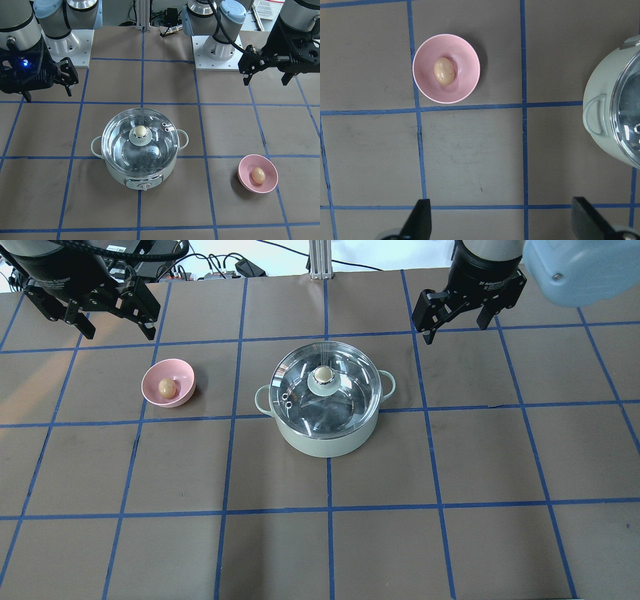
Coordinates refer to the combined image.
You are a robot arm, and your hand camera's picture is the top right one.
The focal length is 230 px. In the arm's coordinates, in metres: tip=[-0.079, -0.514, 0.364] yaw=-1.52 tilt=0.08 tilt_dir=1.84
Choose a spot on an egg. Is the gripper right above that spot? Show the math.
Egg: pixel (444, 70)
Where the gripper would land: (499, 126)
Offset right in the image ≈ -0.112 m
Offset up in the image ≈ 0.123 m
Image right, in the arm's axes = (cos(yaw), sin(yaw)) = (cos(-1.52), sin(-1.52)) = (0.051, -0.999)
Image up, in the arm's axes = (-sin(yaw), cos(yaw)) = (0.999, 0.051)
Move = offset right × image right + offset up × image up = -0.112 × (0.051, -0.999) + 0.123 × (0.999, 0.051) = (0.117, 0.118) m
Goal = tip + move = (-0.079, -0.514) + (0.117, 0.118) = (0.038, -0.396) m
Length of the move = √(0.117² + 0.118²) = 0.166 m
Lined up (within 0.02 m)? 0.166 ≥ 0.02, so no
